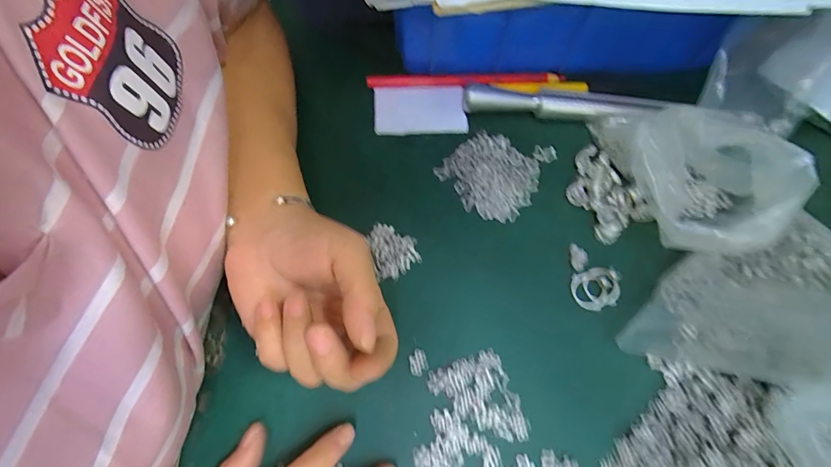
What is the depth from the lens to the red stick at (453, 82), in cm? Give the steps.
Edges: (365, 82), (564, 78)
True span across the view: about 16.8 cm
Span in the image = sqrt((564 - 365)^2 + (82 - 78)^2) = 199 px
Focal length: about 370 px
Depth = focal length * true span / span in the image = 370 * 16.8 / 199 = 31.2 cm
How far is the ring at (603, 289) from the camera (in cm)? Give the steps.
Edges: (569, 289), (620, 289)
True span across the view: about 3.6 cm
Span in the image = 620 - 569 = 51 px
Depth = focal length * true span / span in the image = 370 * 3.6 / 51 = 26.1 cm
